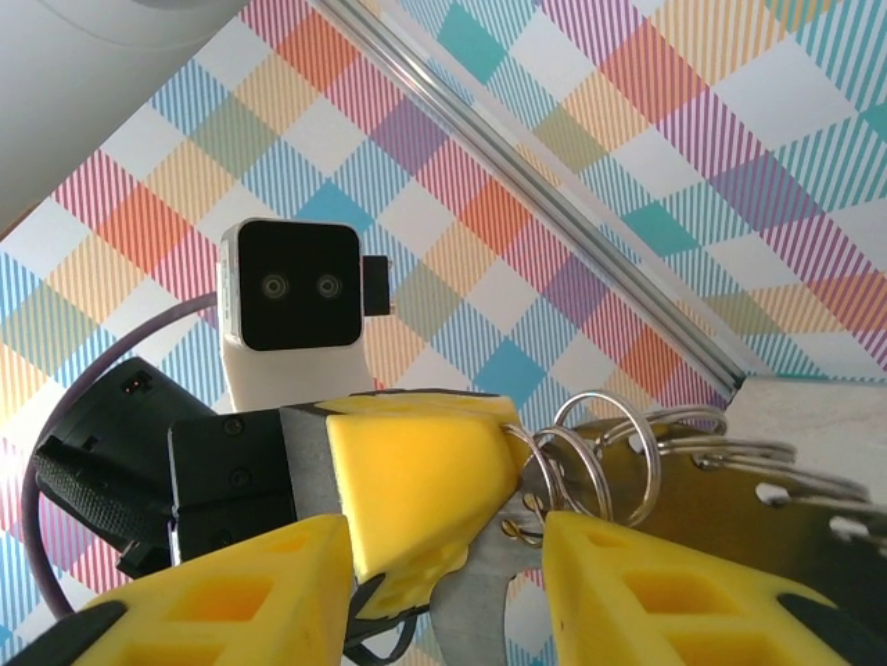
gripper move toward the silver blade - Right: 0.6 centimetres; down: 3.9 centimetres; forward: 1.9 centimetres.
